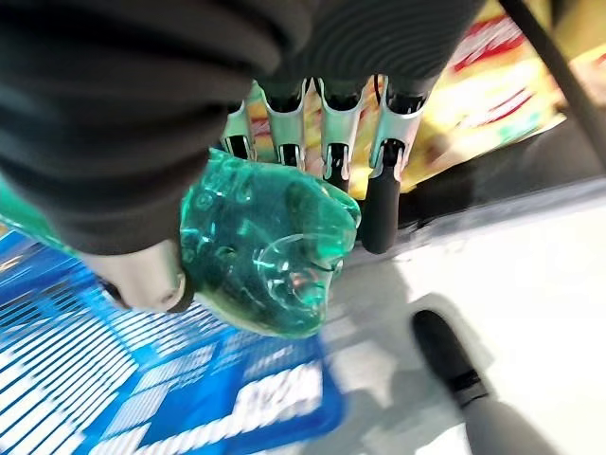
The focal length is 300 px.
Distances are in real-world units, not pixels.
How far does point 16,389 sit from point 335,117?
49.4cm

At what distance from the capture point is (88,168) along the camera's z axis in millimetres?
50

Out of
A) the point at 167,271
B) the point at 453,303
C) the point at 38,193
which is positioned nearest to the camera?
the point at 38,193

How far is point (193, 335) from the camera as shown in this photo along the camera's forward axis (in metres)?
0.489

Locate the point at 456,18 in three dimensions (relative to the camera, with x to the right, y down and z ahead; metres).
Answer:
(0.036, -0.048, 0.065)

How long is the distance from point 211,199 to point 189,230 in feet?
0.046

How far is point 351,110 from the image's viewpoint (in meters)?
0.136

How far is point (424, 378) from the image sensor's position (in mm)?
534

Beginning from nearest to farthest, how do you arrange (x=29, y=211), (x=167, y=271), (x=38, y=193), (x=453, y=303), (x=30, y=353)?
(x=38, y=193), (x=167, y=271), (x=29, y=211), (x=30, y=353), (x=453, y=303)

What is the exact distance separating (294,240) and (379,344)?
541mm

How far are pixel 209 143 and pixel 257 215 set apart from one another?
4.6 cm

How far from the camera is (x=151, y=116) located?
1.93 inches

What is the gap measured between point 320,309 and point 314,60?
0.076m

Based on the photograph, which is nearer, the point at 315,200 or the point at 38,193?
the point at 38,193

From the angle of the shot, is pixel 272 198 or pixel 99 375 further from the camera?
pixel 99 375

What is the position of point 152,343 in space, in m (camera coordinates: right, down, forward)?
(-0.224, 0.168, 0.495)

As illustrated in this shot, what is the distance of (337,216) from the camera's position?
102 millimetres

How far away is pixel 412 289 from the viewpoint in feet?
1.965

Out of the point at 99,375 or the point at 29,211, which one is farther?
the point at 99,375

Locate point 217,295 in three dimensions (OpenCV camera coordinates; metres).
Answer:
(-0.025, 0.018, 0.103)

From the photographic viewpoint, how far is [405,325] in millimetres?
577

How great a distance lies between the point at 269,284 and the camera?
0.338 ft

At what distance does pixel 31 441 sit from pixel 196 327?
228 mm
